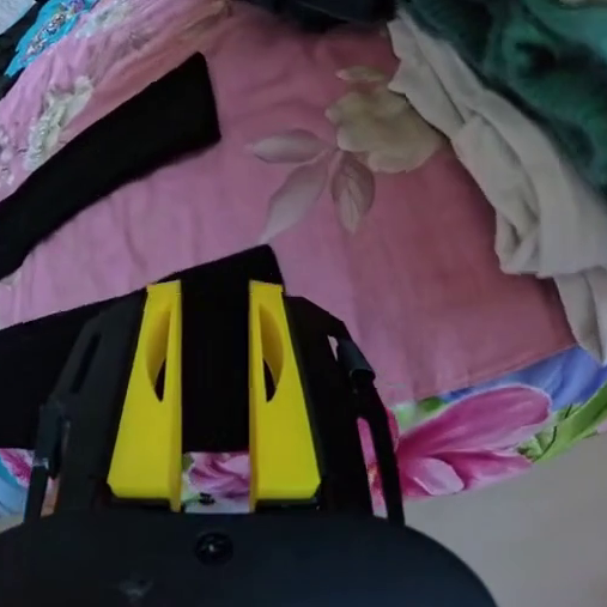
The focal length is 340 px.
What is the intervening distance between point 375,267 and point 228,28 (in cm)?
39.1

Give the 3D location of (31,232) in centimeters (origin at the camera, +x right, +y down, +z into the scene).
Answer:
(-40.0, -10.5, 38.3)

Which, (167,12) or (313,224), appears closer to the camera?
(313,224)

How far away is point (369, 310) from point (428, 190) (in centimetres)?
10.2

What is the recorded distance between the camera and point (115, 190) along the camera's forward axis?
34.0 centimetres

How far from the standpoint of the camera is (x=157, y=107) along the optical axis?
341 millimetres

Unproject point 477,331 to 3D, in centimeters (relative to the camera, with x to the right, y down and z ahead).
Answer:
(12.4, 2.0, 22.8)

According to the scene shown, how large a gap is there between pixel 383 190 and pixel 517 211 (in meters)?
0.105

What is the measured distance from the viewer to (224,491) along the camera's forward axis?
31.4cm

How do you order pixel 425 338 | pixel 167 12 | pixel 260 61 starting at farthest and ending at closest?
1. pixel 167 12
2. pixel 260 61
3. pixel 425 338

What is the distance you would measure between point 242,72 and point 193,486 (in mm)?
459

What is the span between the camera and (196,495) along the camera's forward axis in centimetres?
32.5

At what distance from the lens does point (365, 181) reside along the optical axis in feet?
0.852

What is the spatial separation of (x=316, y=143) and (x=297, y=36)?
16.8 centimetres

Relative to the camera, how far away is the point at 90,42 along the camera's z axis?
48.3 cm

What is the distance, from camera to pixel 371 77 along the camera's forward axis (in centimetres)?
28.1

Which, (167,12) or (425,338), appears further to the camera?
(167,12)

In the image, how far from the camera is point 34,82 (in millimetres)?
547

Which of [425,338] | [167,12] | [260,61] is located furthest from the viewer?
[167,12]

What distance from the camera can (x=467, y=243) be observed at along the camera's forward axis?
9.18 inches

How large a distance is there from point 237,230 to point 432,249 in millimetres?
157

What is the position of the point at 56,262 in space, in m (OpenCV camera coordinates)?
(-0.315, -0.051, 0.352)

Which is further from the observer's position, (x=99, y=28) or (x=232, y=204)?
(x=99, y=28)
